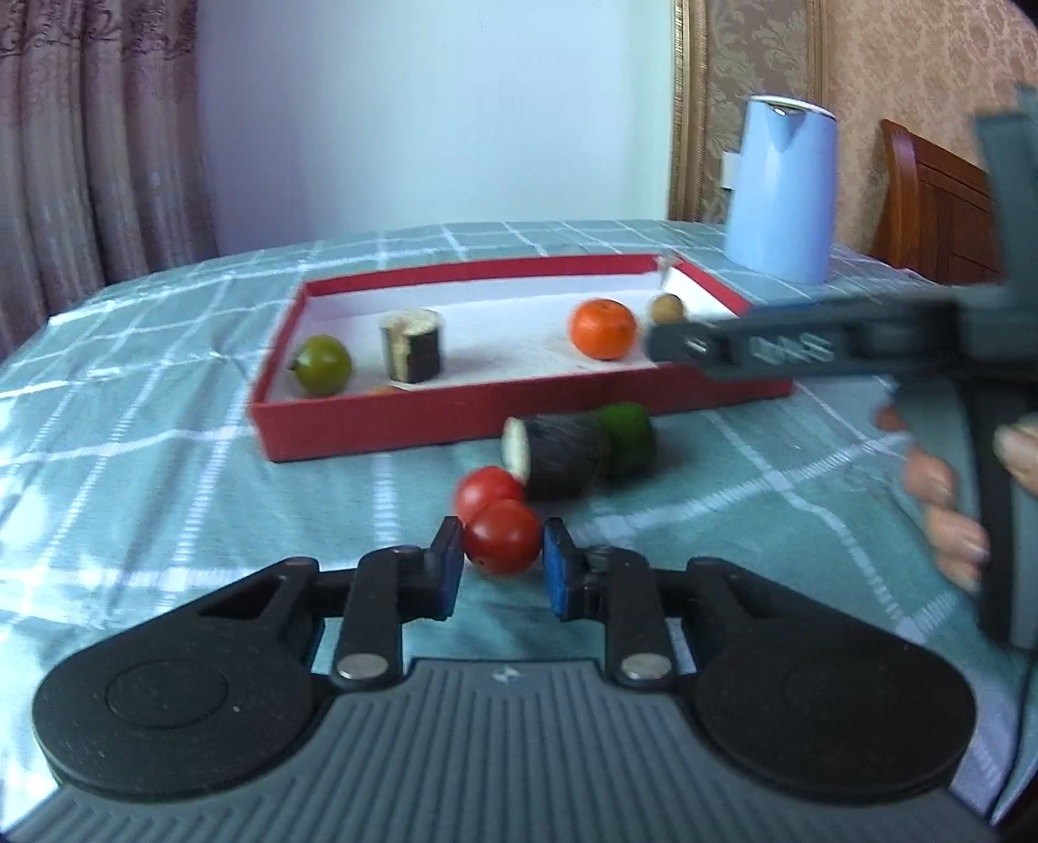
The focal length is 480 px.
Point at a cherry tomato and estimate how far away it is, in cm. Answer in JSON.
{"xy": [503, 537], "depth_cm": 14.2}
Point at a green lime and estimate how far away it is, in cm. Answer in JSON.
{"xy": [322, 367], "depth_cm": 26.1}
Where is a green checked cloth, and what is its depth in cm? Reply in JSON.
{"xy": [142, 496], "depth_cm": 19.5}
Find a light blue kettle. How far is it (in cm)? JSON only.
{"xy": [784, 200], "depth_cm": 47.9}
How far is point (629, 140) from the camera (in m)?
1.028
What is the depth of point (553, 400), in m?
0.232
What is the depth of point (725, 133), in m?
0.912
